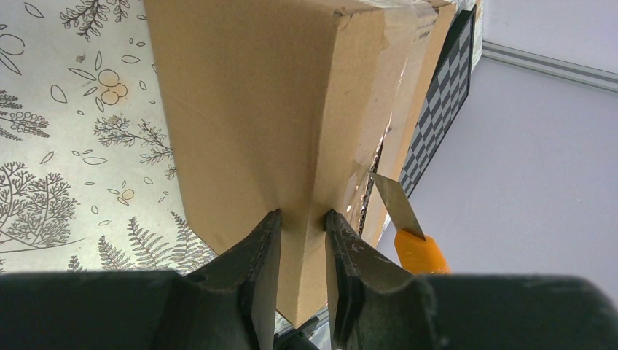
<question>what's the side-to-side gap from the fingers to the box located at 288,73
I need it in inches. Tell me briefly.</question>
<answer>Around 0.2 inches left.</answer>
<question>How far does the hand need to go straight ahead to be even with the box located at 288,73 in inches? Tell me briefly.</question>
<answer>0.5 inches or so.</answer>
